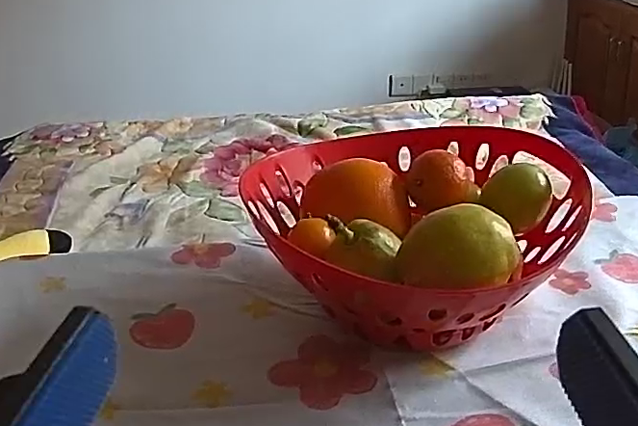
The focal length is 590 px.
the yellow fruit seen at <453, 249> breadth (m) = 0.046
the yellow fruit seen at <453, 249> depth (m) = 0.308
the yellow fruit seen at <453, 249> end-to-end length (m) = 0.064
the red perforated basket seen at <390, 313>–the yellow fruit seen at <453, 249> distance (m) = 0.053
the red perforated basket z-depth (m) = 0.324
